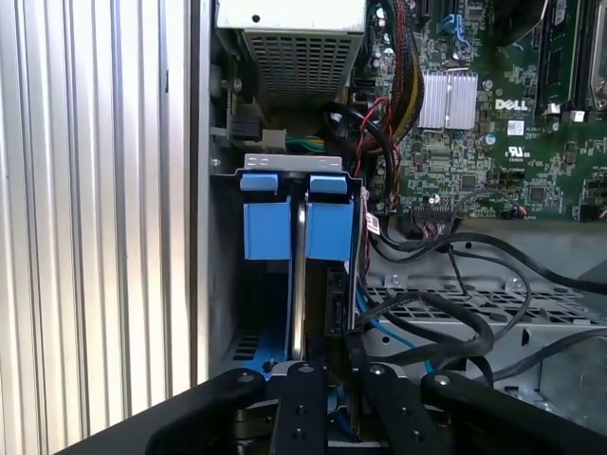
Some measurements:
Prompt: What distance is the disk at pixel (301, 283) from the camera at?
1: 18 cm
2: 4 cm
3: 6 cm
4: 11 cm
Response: 1

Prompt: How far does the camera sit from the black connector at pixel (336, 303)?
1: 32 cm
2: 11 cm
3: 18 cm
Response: 3

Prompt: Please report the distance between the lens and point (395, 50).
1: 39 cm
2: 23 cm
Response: 2

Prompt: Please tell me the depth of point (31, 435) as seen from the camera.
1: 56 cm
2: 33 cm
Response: 2

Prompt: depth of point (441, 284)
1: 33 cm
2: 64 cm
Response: 1

